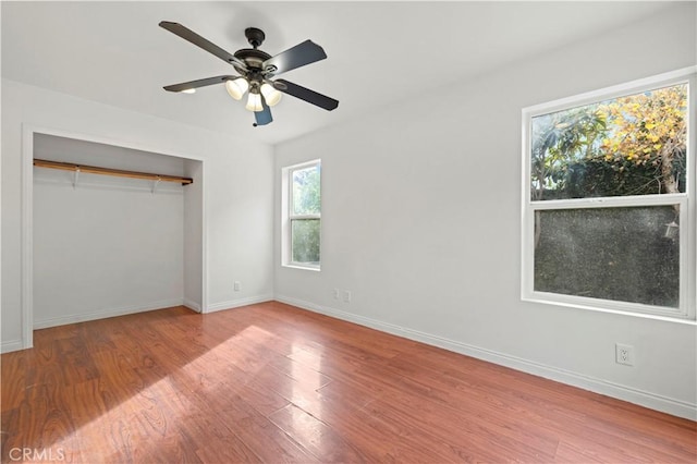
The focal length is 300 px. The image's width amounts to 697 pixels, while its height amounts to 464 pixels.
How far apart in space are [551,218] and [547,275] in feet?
1.48

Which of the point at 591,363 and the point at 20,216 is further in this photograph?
the point at 20,216

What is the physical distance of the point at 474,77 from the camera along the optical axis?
2.68 meters

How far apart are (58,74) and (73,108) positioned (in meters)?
0.55

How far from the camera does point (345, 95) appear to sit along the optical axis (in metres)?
3.04

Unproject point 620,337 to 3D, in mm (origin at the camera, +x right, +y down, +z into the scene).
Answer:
(1815, 702, 2023)

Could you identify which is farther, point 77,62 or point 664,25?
point 77,62

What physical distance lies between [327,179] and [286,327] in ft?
6.30

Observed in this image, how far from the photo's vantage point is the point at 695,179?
1.85 m

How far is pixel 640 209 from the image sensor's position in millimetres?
2037

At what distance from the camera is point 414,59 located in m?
2.41

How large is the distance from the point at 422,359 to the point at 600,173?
6.54ft

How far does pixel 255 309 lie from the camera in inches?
167

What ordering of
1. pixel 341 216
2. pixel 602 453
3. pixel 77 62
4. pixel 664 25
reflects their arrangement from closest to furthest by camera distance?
pixel 602 453
pixel 664 25
pixel 77 62
pixel 341 216

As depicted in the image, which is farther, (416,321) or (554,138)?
(416,321)

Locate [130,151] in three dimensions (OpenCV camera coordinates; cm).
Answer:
(-295, -108, 409)

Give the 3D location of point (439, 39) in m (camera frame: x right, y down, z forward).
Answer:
(0.65, -1.38, 2.17)

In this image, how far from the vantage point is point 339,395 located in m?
2.07

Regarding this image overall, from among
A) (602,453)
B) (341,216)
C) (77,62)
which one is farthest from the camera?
(341,216)

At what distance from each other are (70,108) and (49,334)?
2382mm

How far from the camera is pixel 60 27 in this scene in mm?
2045

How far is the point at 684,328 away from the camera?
71.9 inches

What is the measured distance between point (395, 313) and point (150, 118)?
366 cm
